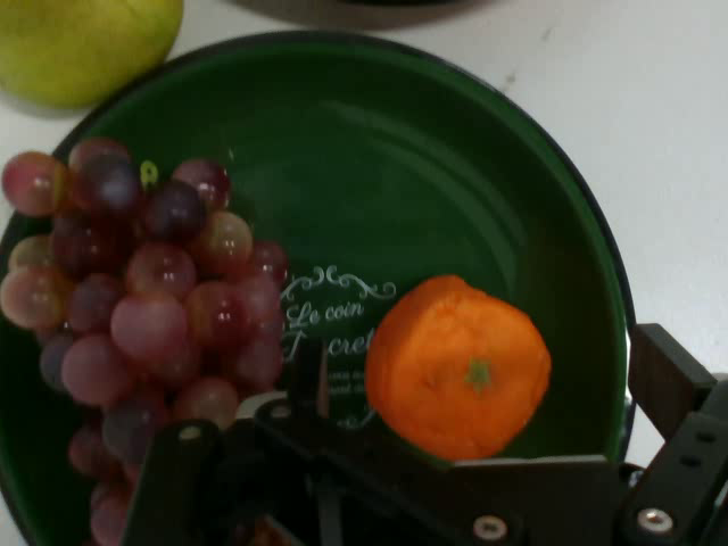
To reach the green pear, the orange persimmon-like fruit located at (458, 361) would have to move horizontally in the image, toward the left.
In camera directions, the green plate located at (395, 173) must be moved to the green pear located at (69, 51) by 10.8 cm left, 3.6 cm up and 2.6 cm back.
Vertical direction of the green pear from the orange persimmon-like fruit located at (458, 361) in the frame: up
